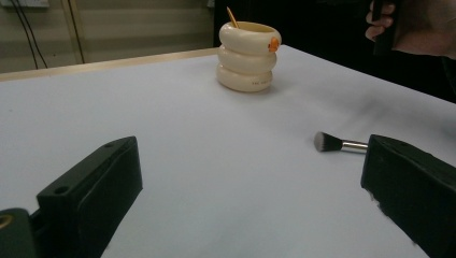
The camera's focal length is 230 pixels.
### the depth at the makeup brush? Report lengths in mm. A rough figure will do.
280 millimetres

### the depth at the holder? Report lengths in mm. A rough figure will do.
361 millimetres

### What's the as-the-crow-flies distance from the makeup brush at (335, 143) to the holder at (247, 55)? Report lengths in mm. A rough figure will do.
183 millimetres

